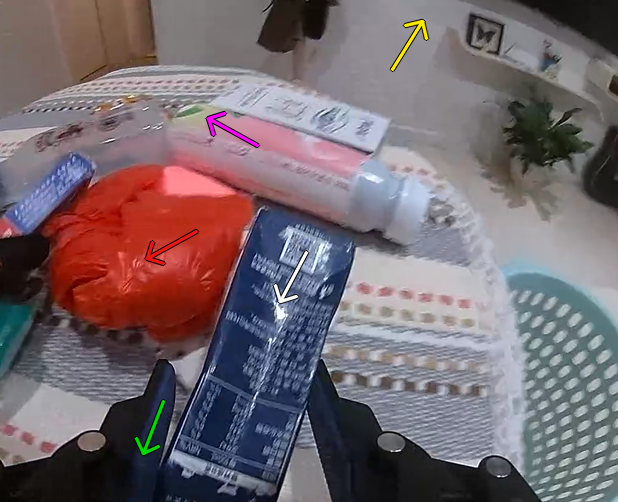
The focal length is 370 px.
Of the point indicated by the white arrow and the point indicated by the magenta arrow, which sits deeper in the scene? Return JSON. {"answer": "point indicated by the magenta arrow"}
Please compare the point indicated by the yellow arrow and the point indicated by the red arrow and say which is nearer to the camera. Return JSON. {"answer": "point indicated by the red arrow"}
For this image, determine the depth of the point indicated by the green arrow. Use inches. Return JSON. {"answer_in": 2.7}
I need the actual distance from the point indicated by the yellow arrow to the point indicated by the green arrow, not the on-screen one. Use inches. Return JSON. {"answer_in": 72.6}
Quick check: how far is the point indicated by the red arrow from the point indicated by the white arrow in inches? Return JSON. {"answer_in": 2.2}
